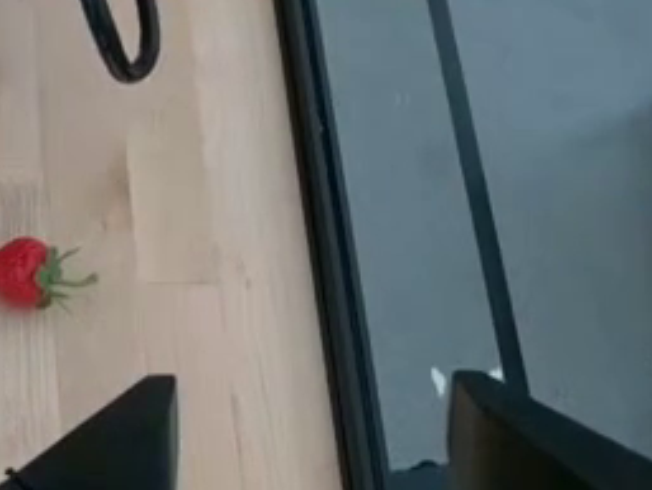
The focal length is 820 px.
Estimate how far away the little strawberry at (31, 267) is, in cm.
39.9
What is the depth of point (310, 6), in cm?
52.8
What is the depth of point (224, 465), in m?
0.425
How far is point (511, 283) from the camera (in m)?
1.912
